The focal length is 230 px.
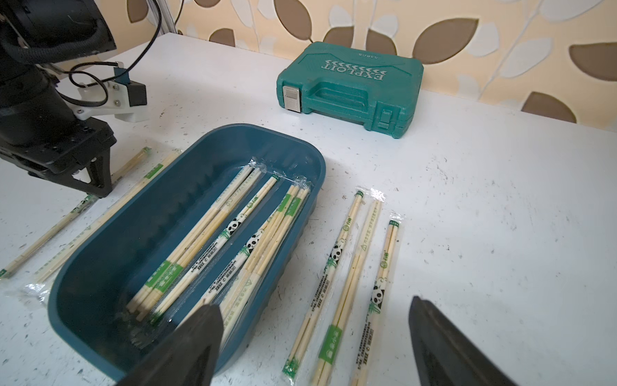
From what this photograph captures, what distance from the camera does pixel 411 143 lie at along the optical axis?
1.287ft

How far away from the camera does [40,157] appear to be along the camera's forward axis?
22.5cm

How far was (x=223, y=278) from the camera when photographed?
24.7 centimetres

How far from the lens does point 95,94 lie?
0.925 feet

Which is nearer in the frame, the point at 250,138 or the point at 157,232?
the point at 157,232

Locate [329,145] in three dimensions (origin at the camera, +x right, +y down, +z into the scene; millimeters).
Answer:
(36, -74, 388)

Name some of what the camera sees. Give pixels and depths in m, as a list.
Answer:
- storage box [118,251]: 0.234 m
- green tool case [351,86]: 0.404 m

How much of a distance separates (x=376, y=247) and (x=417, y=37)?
43.8 centimetres

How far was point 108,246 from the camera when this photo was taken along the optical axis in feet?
0.738

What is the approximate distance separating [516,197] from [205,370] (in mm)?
409

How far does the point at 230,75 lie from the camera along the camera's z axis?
539 mm

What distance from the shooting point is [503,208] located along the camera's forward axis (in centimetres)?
31.2

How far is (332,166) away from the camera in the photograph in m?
0.358

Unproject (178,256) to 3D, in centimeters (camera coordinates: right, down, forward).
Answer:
(-14.4, 6.5, 26.1)

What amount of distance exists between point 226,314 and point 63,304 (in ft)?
0.401

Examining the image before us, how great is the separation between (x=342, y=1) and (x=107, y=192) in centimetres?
54.5

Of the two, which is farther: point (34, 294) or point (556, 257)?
point (556, 257)

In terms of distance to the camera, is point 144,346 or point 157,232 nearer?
point 144,346
